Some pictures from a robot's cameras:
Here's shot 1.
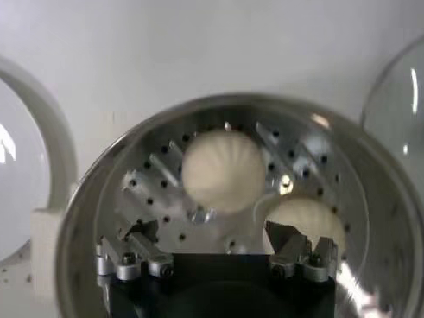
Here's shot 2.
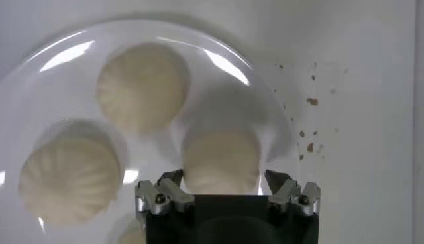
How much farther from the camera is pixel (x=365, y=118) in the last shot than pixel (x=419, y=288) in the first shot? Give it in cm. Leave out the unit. 4.4
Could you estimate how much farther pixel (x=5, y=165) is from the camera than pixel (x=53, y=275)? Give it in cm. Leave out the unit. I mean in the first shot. 19.4
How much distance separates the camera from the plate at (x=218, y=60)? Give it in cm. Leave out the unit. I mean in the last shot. 23.4
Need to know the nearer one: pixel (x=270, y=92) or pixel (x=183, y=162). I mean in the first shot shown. pixel (x=183, y=162)
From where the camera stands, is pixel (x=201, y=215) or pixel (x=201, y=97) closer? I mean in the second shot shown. pixel (x=201, y=215)
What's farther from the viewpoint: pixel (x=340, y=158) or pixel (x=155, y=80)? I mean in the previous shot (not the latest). pixel (x=155, y=80)
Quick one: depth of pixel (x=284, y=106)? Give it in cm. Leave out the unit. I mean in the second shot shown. 26.2
